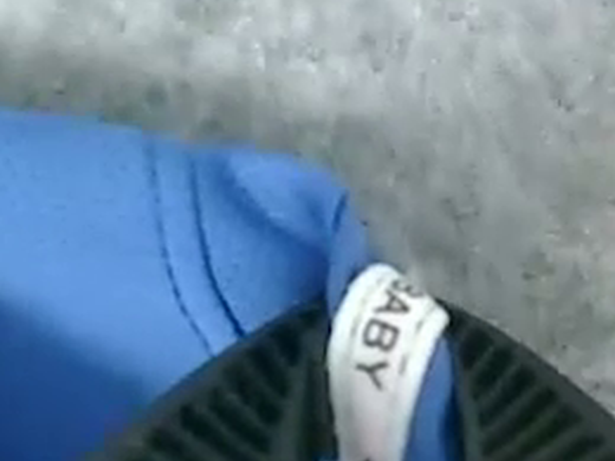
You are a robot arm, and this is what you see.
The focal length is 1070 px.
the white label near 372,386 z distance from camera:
0.115 m
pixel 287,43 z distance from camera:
0.130 m
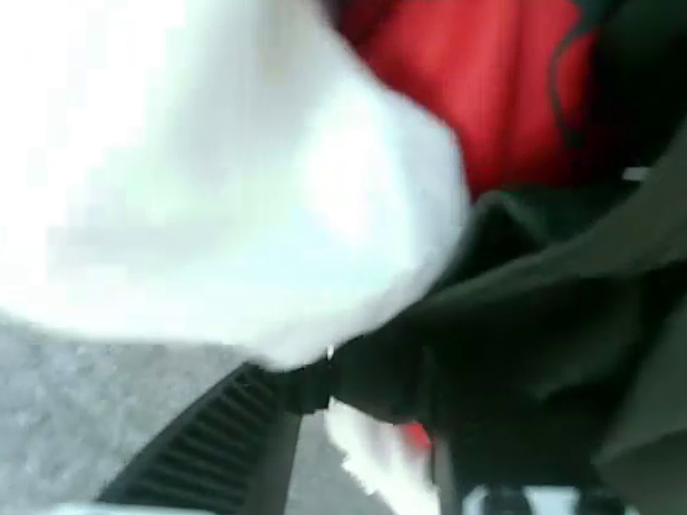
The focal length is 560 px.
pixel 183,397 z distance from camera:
0.259 m
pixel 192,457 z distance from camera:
0.090 m
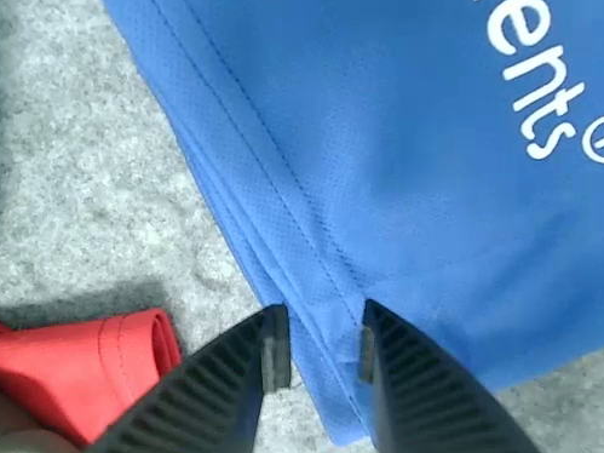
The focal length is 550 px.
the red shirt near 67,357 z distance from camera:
0.148 m
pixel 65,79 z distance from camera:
0.150 m
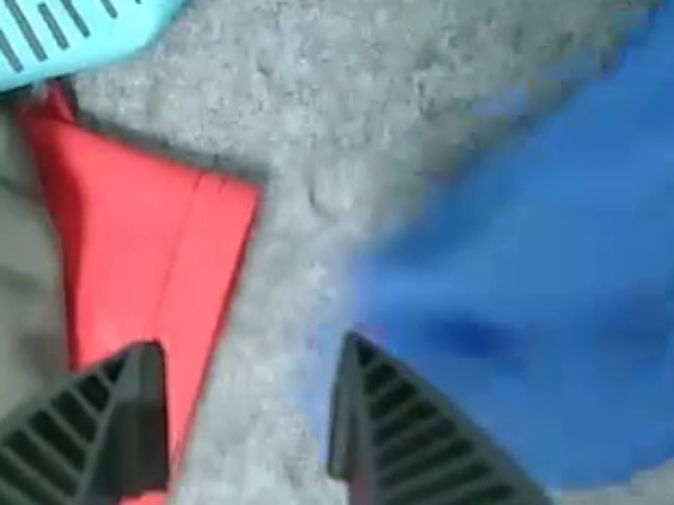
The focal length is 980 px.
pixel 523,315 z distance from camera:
0.231 m
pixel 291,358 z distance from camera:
0.262 m
